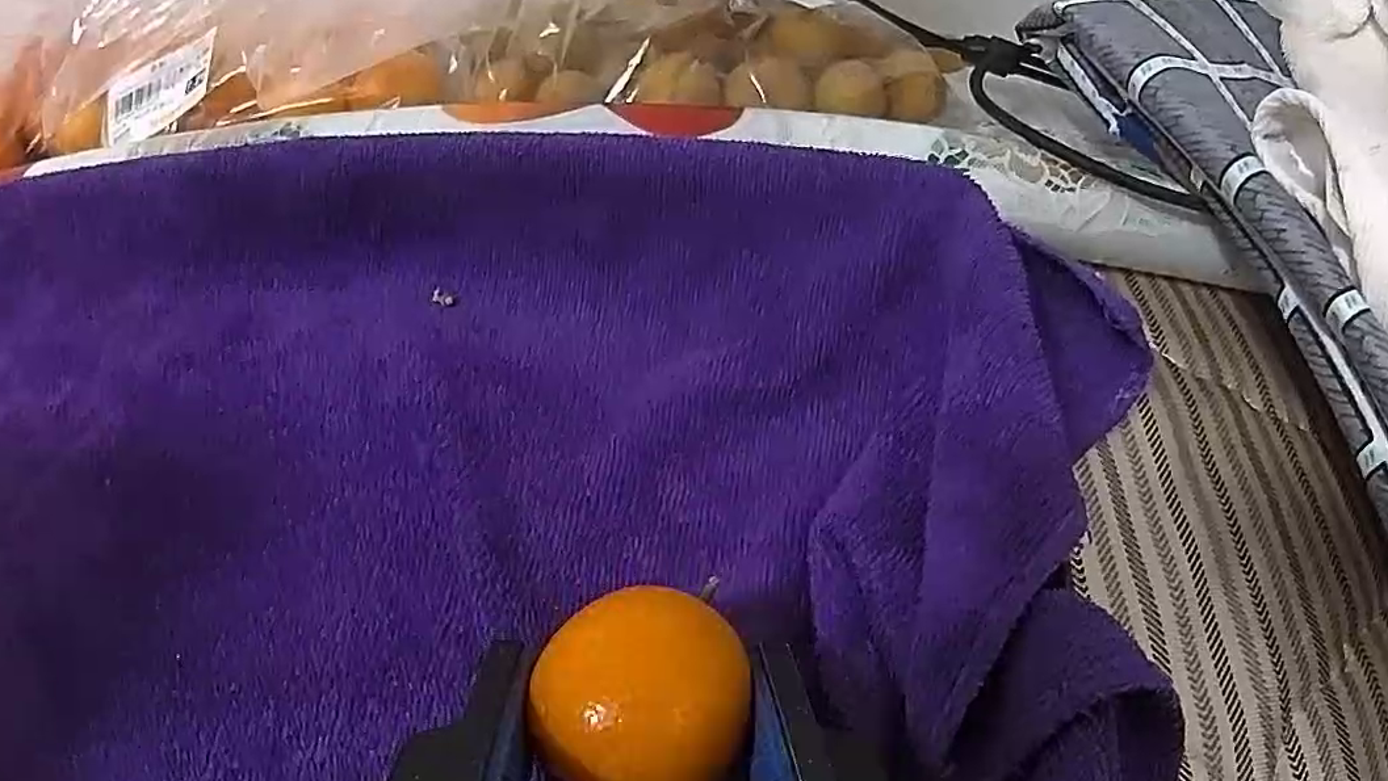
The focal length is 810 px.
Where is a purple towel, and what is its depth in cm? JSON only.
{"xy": [212, 452], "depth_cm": 16.3}
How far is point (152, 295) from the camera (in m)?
0.196
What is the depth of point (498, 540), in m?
0.146
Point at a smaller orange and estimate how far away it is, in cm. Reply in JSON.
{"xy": [641, 689], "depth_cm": 10.0}
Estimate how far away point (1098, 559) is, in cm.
14.5
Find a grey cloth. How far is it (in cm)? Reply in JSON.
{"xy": [1174, 61], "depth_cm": 16.6}
